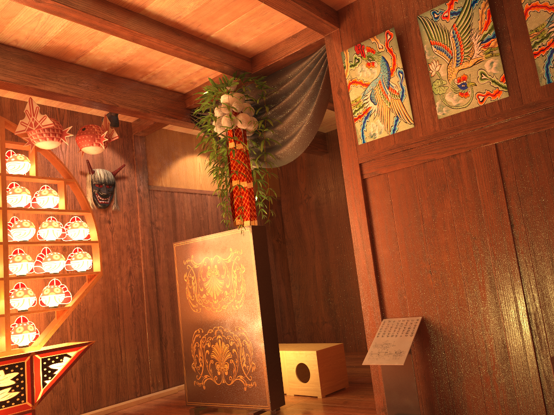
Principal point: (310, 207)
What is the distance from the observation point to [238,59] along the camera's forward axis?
349cm

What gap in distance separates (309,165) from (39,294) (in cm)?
319

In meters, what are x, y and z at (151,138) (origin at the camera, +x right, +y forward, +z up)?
(-1.57, 4.71, 0.68)

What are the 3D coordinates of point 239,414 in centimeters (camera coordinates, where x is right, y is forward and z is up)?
(-48, 326, -141)

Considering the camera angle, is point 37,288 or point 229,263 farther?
point 37,288

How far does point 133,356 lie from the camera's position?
13.6 ft

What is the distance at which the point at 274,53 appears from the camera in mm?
3439

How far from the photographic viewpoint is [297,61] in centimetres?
346

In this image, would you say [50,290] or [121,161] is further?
[121,161]

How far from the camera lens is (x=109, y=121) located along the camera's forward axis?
3.43m

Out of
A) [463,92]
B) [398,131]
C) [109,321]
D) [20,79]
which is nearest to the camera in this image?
[463,92]

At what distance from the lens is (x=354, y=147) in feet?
9.76

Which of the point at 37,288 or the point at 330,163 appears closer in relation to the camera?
the point at 37,288

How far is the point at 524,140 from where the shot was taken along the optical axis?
2.38 m

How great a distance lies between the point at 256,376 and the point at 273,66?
2.17 meters

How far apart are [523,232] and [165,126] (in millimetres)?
3618

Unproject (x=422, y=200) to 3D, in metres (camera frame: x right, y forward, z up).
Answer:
(0.63, 2.70, 0.04)

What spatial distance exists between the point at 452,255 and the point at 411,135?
714 mm

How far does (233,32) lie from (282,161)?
94cm

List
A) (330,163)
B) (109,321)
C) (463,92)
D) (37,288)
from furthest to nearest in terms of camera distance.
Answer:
(330,163) → (109,321) → (37,288) → (463,92)

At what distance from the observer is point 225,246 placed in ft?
11.0

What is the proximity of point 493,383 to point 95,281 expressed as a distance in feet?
8.67

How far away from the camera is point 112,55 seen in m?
3.31
